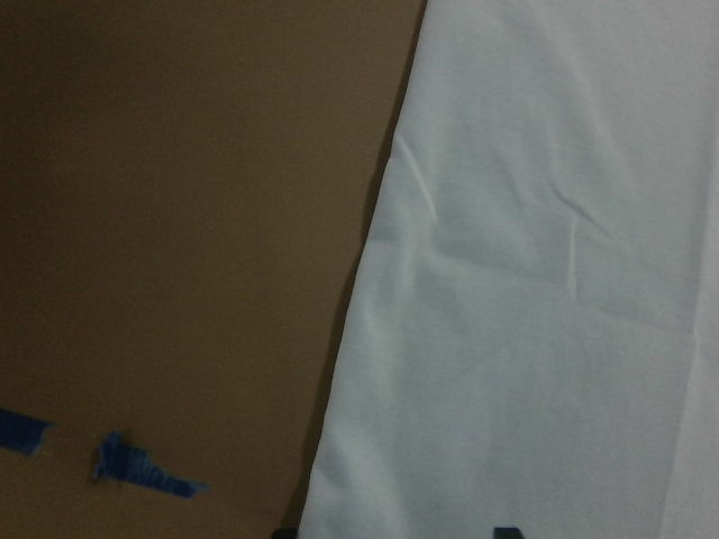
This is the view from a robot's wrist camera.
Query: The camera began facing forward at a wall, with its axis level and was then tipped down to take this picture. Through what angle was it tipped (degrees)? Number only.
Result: 74
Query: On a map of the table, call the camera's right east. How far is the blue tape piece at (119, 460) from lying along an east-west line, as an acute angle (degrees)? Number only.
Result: 33
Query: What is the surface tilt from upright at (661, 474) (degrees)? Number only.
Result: 89
